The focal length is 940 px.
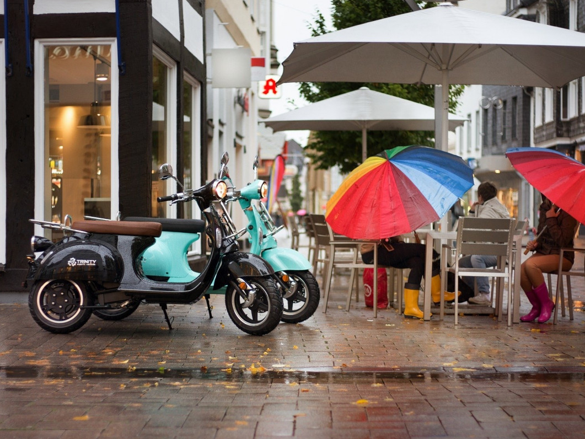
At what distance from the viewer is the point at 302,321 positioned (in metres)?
9.35

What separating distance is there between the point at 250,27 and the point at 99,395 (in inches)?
822

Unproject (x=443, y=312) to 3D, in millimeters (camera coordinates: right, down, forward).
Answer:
(1554, 956, 9592)

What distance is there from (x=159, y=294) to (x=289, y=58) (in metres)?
2.95

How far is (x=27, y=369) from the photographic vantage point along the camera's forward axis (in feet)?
22.3

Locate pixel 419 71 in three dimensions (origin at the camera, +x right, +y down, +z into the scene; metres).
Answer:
(1.58, -1.84, 11.62)

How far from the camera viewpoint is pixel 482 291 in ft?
34.9

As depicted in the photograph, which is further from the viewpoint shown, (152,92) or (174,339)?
(152,92)

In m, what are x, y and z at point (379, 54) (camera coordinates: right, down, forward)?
(1.00, -1.91, 10.84)

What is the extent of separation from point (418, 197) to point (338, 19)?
12496mm

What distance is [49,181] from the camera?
11361 millimetres

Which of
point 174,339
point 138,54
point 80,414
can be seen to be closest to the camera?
point 80,414

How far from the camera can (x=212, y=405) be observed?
550 centimetres

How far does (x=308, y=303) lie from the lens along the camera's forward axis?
30.2 feet

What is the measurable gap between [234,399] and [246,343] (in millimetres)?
2229

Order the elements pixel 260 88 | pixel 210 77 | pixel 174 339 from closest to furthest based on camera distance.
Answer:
pixel 174 339 < pixel 210 77 < pixel 260 88

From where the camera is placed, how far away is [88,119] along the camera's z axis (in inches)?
449

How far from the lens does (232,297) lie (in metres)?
8.40

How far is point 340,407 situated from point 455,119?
10.2 m

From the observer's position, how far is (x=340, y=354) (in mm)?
7316

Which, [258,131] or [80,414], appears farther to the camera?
[258,131]

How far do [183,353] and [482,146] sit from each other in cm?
5409
